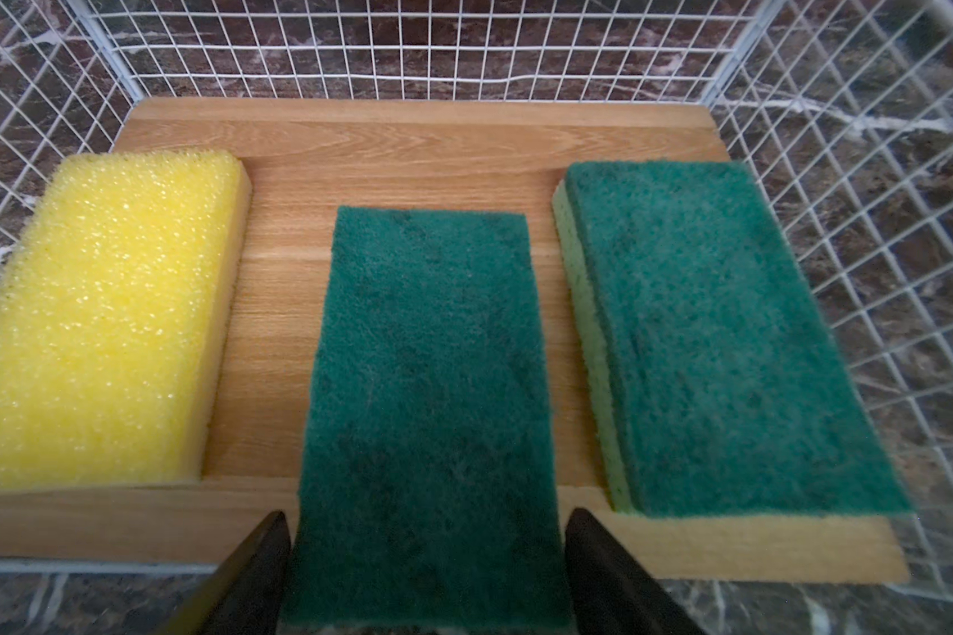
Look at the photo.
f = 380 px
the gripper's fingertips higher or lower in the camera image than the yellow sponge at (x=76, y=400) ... lower
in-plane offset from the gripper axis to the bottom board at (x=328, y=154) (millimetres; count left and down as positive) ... +46, -70
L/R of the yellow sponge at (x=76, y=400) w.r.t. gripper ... left
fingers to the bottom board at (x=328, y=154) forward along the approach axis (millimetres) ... 129
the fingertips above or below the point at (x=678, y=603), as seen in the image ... above
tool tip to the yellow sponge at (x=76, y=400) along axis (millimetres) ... 24
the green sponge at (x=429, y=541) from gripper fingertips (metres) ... 0.003
